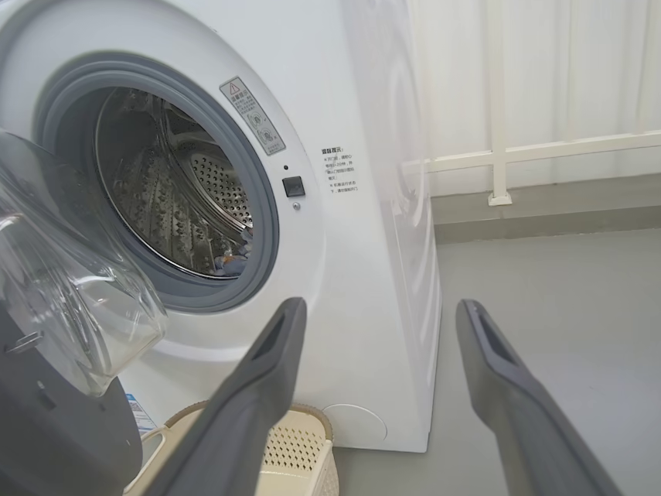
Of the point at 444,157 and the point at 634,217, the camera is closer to the point at 634,217.
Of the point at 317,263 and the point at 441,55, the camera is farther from the point at 441,55.
